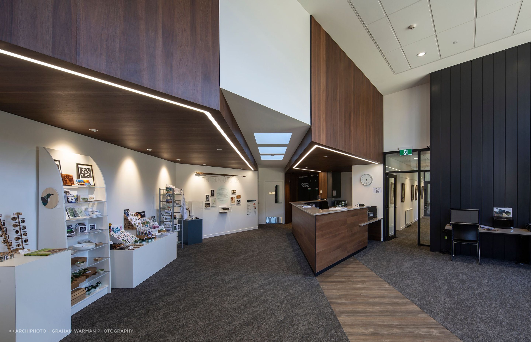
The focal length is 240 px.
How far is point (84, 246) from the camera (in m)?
3.760
